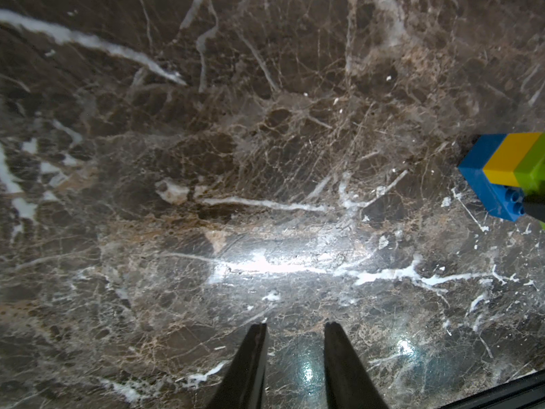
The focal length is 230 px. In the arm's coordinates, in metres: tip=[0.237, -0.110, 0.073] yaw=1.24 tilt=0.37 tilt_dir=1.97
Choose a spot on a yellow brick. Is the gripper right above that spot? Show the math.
Yellow brick: at (516, 145)
Where the gripper would land: (268, 261)
Gap right in the image ≈ 0.168 m
Gap up in the image ≈ 0.072 m
Image right, in the arm's axes = (cos(yaw), sin(yaw)) = (cos(1.24), sin(1.24)) = (0.325, 0.946)
Image up, in the arm's axes = (-sin(yaw), cos(yaw)) = (-0.946, 0.325)
Move = gap right × image right + gap up × image up = 0.168 × (0.325, 0.946) + 0.072 × (-0.946, 0.325) = (-0.014, 0.182) m
Target = tip + move = (0.237, -0.110) + (-0.014, 0.182) = (0.223, 0.072) m
Length of the move = √((-0.014)² + 0.182²) = 0.183 m
Lined up (within 0.02 m)? 0.183 ≥ 0.02, so no
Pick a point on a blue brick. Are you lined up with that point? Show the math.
Blue brick: at (500, 199)
Where the gripper would land: (268, 261)
Gap right in the image ≈ 0.176 m
Gap up in the image ≈ 0.034 m
Image right, in the arm's axes = (cos(yaw), sin(yaw)) = (cos(1.24), sin(1.24)) = (0.325, 0.946)
Image up, in the arm's axes = (-sin(yaw), cos(yaw)) = (-0.946, 0.325)
Move = gap right × image right + gap up × image up = 0.176 × (0.325, 0.946) + 0.034 × (-0.946, 0.325) = (0.025, 0.178) m
Target = tip + move = (0.237, -0.110) + (0.025, 0.178) = (0.262, 0.068) m
Length of the move = √(0.025² + 0.178²) = 0.180 m
Lined up (within 0.02 m)? 0.180 ≥ 0.02, so no
